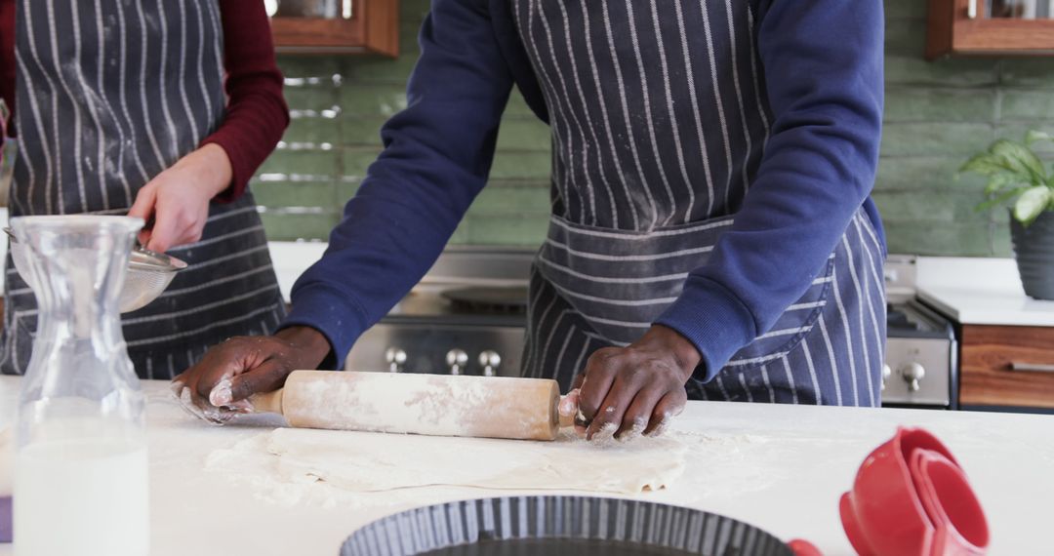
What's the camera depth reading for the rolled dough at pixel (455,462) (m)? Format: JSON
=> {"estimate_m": 1.3}
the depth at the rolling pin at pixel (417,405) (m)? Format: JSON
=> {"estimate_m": 1.4}
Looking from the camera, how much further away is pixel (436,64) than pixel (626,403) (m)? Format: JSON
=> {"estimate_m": 0.5}
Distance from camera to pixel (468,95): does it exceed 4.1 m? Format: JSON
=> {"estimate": false}
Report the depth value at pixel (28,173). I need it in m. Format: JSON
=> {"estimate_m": 1.8}
